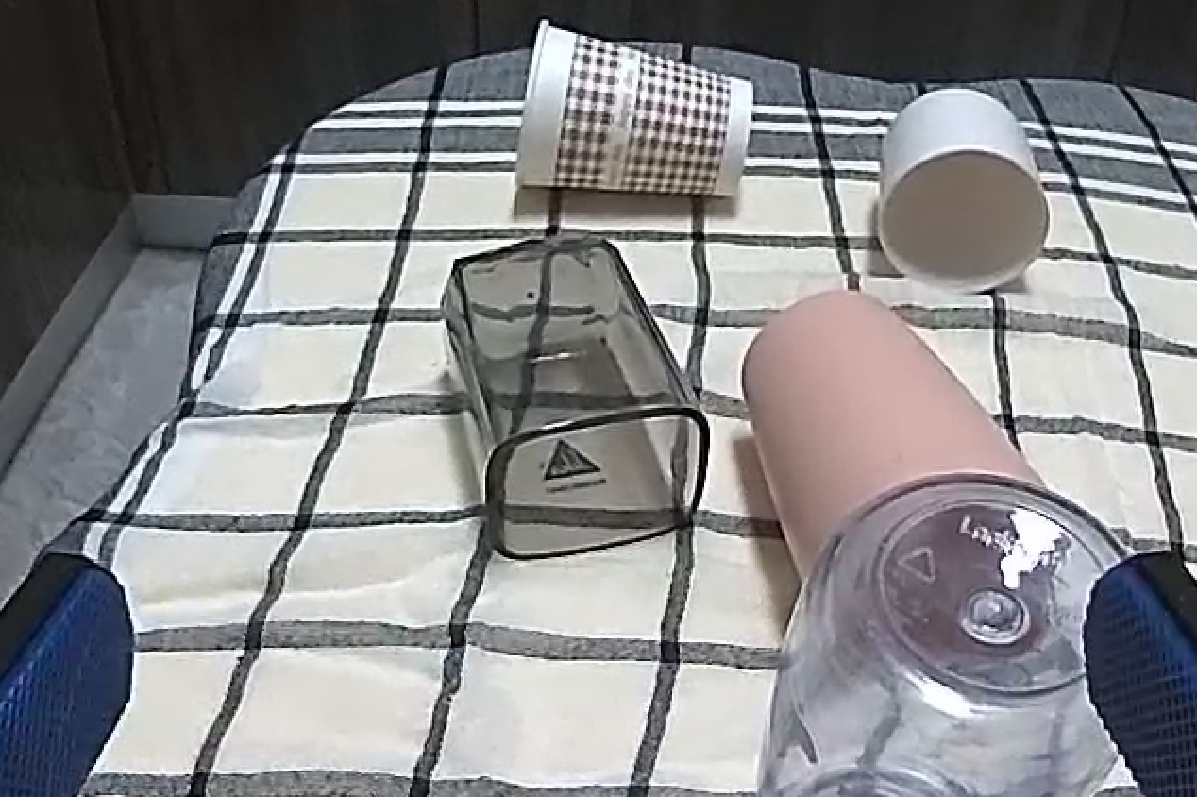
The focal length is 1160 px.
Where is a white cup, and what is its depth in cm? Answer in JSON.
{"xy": [963, 193], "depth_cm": 43.5}
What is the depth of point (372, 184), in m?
0.514
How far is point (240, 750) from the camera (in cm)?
28.6
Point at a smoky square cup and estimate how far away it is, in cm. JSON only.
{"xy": [563, 420], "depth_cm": 31.9}
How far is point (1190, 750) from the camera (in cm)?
8.5
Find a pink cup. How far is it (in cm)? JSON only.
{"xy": [869, 429], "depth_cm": 30.8}
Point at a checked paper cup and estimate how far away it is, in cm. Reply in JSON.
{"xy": [633, 136], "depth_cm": 47.5}
